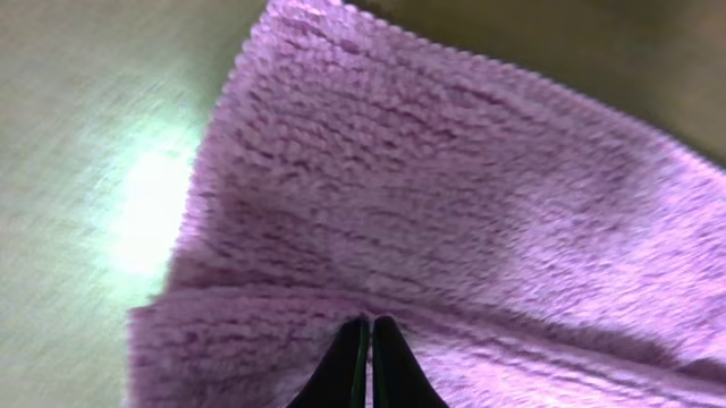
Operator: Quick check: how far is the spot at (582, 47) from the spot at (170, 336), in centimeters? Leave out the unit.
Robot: 11.4
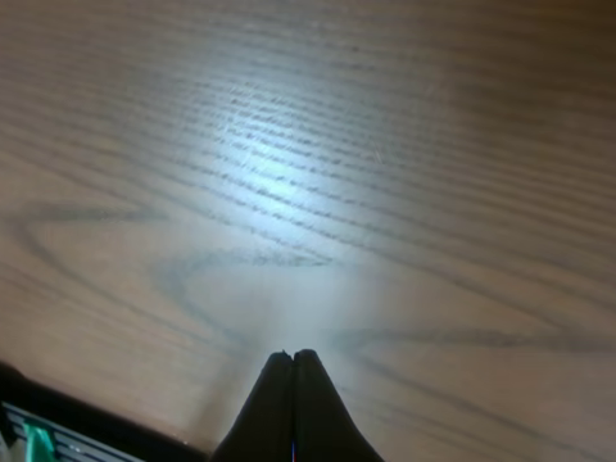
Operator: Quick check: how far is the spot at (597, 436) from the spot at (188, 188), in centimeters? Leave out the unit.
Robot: 21.3
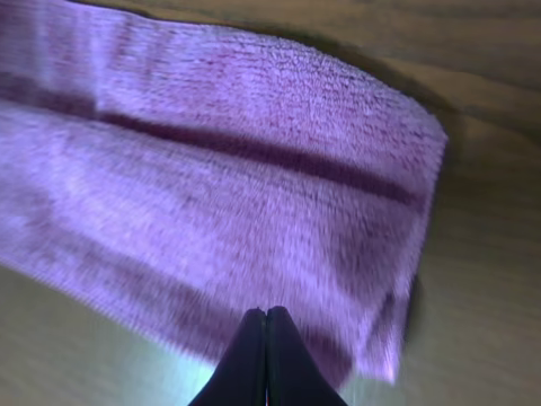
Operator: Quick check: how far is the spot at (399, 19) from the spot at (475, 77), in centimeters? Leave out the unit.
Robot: 3.6
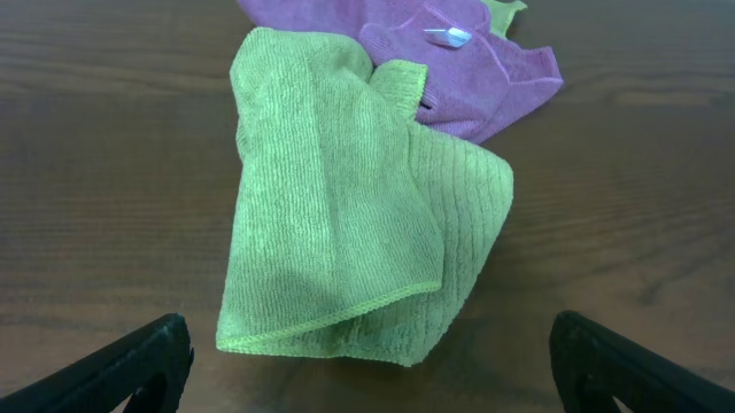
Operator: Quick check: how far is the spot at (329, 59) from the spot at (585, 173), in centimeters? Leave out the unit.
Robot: 20.4
